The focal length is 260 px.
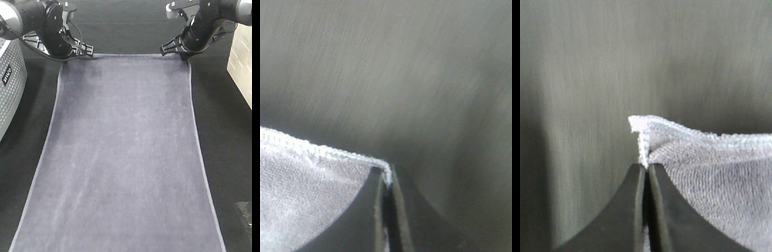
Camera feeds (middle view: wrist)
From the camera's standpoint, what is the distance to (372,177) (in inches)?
4.07

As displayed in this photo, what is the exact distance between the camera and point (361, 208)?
0.269 ft

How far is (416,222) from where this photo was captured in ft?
0.244

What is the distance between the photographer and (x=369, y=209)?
0.267ft

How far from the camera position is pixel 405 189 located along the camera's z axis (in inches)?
3.72

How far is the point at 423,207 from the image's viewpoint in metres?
0.083

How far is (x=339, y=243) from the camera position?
0.207 ft

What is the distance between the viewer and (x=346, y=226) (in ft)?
0.235

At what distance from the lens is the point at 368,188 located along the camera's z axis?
0.311 ft

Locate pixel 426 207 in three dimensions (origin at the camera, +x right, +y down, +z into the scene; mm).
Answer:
(13, 26, 85)

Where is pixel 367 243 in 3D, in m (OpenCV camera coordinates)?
(-0.004, 0.028, 0.063)
